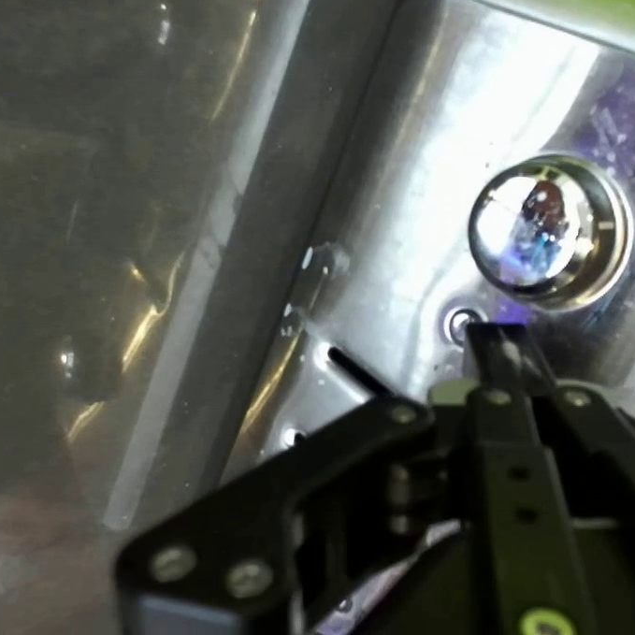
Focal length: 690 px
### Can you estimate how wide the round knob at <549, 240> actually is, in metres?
Looks like 0.039 m.

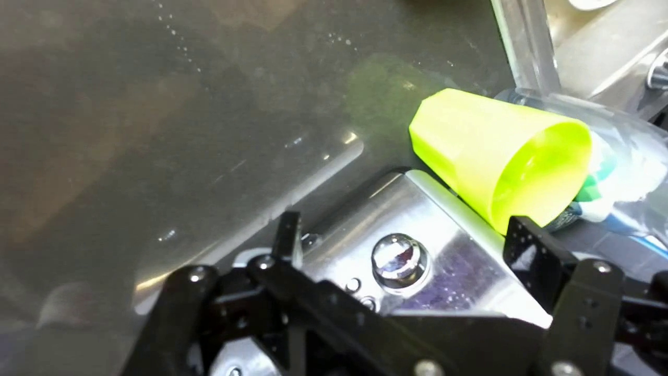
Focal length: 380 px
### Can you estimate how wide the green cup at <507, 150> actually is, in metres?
Looks like 0.078 m.

